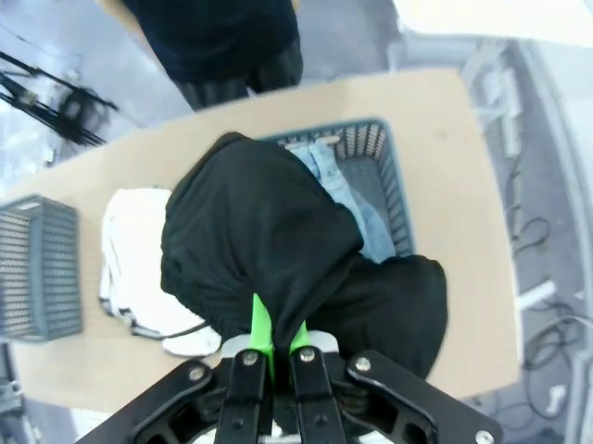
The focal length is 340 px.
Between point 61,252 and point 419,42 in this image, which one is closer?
point 61,252

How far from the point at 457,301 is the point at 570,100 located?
1.55m

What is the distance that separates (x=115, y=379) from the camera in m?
0.58

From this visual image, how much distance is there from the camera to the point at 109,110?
1733mm

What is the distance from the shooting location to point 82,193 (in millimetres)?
649

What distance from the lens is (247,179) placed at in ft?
0.49

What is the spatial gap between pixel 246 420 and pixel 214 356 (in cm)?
51.9

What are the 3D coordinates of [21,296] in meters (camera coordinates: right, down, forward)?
(-0.675, 0.165, 0.618)

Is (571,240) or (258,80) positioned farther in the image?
(571,240)

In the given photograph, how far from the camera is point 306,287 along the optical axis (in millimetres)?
120

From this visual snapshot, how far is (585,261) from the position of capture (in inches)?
47.31

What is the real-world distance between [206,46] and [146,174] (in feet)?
0.96

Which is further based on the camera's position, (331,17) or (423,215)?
(331,17)

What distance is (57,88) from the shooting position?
1.85 m

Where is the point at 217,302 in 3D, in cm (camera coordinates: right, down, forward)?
(-3.7, 3.5, 15.3)

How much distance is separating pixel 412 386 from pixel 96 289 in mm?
700

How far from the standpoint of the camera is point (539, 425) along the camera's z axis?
1155mm
